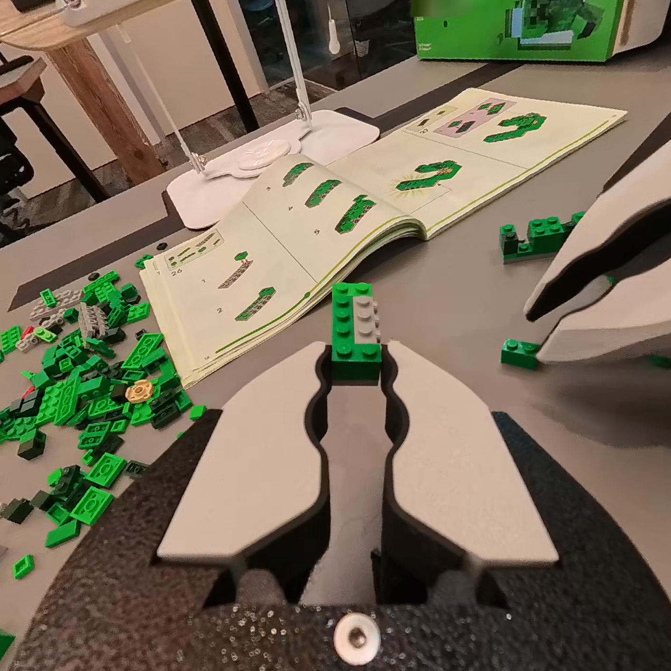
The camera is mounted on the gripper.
**Based on this photo, what's the distance between pixel column 493, row 445 and pixel column 257, row 6 (cm)? Number only.**
418.1

**distance from camera to pixel column 526, row 211 (cm)? Number only.**
26.7

**Let me know the depth of pixel column 617, row 373. I need it in cm. Number only.**
16.6

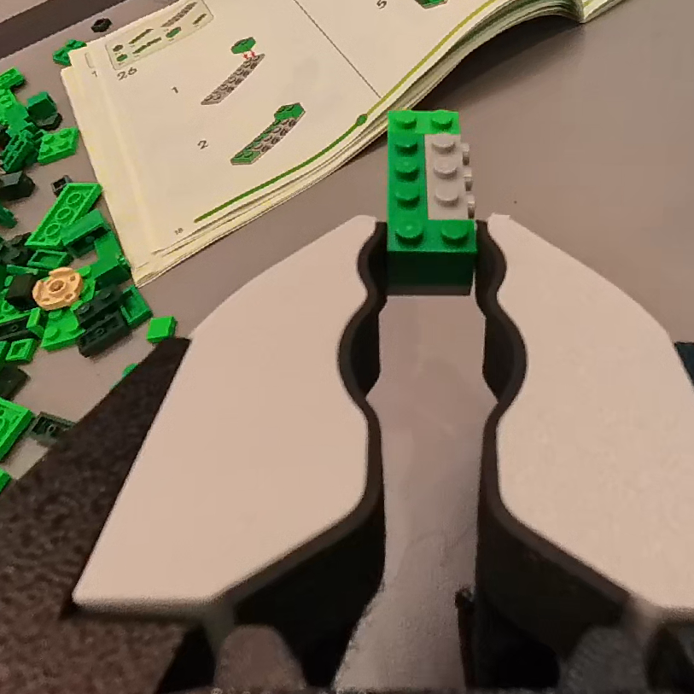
**Based on this photo, what's the distance between pixel column 411, row 325 and pixel column 152, row 358 (cm)? Number only.**
11.3

**distance from camera to pixel column 411, row 325 (cm)? Number only.**
19.9

**Let me know the depth of pixel column 316, row 446. I need it in cm. Number only.**
8.1

